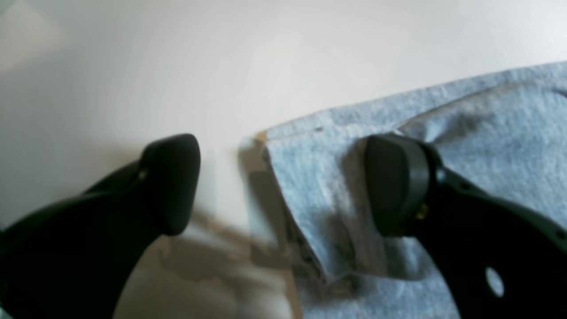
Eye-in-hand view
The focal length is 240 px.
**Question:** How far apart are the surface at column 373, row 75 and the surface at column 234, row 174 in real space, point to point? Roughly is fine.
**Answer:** 0.09 meters

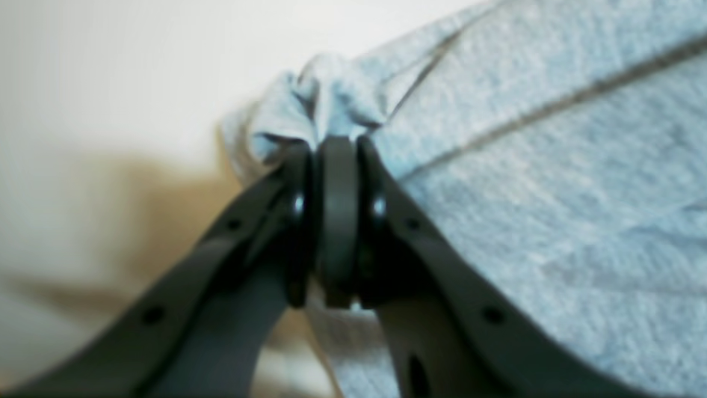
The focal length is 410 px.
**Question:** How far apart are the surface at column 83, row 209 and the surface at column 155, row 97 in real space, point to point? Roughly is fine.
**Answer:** 0.09 meters

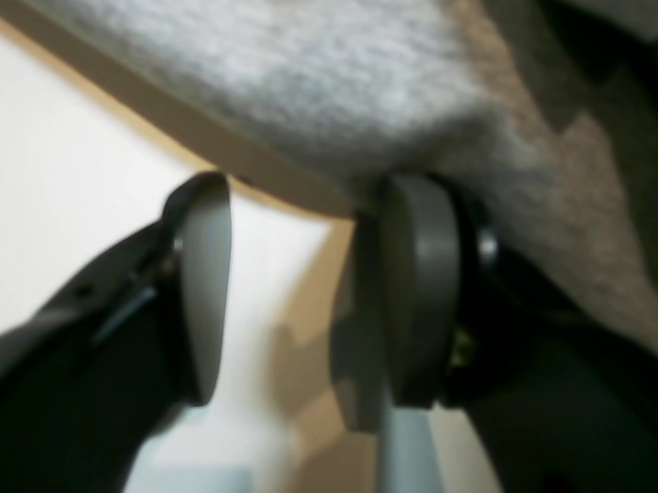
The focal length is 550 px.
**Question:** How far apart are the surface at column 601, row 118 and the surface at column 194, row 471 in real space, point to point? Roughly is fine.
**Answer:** 0.12 meters

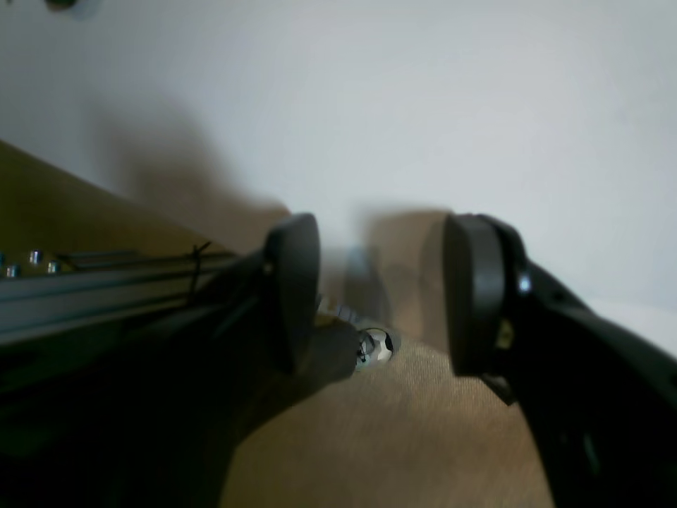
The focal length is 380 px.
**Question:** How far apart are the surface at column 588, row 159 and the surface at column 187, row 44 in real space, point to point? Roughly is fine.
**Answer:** 0.18 meters

